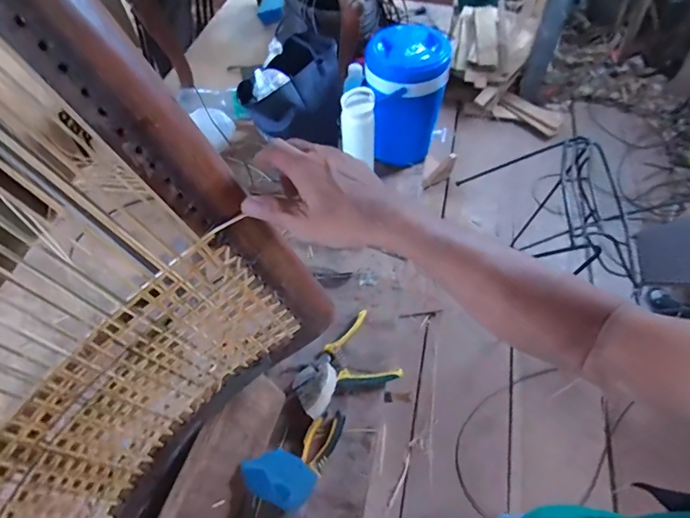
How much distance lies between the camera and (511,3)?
202.2 cm

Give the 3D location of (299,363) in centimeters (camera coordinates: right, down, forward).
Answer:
(-8.1, 18.5, 73.8)

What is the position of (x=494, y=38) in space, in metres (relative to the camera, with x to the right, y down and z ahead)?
(0.768, -1.133, 2.149)

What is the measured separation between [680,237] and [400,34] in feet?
3.38

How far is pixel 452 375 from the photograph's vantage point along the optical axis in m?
1.31

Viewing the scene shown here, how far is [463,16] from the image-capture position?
221.7 centimetres

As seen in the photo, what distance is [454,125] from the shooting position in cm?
198.7

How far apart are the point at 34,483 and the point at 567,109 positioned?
2.64m

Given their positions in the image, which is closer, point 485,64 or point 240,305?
point 240,305

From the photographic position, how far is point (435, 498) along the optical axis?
1.25 m

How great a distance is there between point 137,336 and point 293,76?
0.64 metres

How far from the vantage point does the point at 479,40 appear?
214.3 cm

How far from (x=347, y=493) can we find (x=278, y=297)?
344 mm

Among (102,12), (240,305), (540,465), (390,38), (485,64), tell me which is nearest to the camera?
(102,12)

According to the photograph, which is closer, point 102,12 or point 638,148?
point 102,12

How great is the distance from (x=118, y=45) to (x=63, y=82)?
0.160 ft

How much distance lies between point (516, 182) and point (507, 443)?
1.13 meters

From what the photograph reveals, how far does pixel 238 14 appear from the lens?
145.9 centimetres

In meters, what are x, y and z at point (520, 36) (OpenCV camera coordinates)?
(0.878, -1.112, 2.081)

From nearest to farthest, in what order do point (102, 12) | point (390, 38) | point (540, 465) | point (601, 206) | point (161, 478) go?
point (102, 12)
point (161, 478)
point (390, 38)
point (540, 465)
point (601, 206)

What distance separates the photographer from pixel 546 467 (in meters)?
1.24

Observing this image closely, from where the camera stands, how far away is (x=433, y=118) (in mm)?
900

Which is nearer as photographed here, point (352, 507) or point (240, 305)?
point (240, 305)
